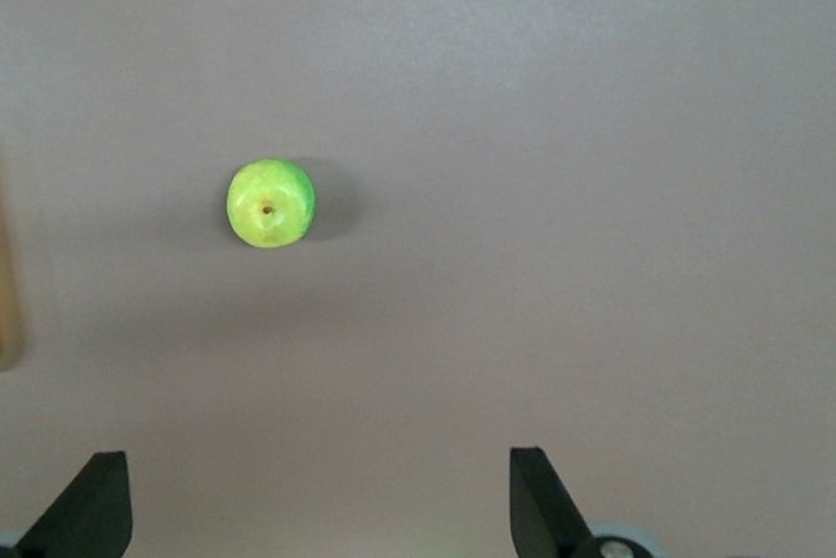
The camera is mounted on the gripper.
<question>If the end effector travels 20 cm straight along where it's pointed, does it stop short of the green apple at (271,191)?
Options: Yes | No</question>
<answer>Yes</answer>
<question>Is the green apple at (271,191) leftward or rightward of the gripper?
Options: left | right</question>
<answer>left</answer>
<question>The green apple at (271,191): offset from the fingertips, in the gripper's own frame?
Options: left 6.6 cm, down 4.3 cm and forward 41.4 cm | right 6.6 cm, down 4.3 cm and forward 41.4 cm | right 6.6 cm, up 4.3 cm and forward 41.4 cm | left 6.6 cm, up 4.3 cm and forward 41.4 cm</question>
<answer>left 6.6 cm, up 4.3 cm and forward 41.4 cm</answer>
